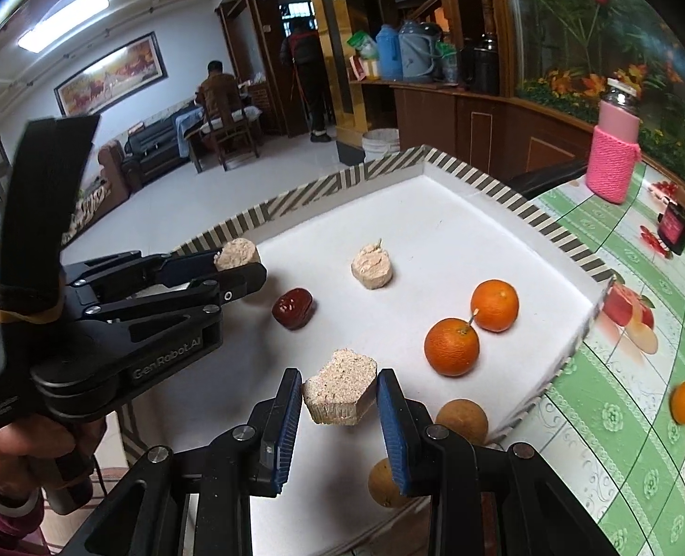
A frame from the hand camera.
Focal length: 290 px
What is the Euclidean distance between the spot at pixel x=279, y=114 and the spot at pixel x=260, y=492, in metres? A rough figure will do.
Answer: 3.81 m
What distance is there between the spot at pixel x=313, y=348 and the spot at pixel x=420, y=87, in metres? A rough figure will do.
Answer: 1.47 m
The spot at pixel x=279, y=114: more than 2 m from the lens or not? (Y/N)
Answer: Y
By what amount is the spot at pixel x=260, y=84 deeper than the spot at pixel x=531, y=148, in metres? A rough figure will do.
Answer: 2.01 m
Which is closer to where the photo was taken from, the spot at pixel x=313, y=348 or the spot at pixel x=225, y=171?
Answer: the spot at pixel x=313, y=348
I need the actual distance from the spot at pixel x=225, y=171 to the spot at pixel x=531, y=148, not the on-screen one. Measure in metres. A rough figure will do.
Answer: 2.82 m
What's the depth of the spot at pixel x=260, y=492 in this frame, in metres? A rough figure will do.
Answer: 0.06 m
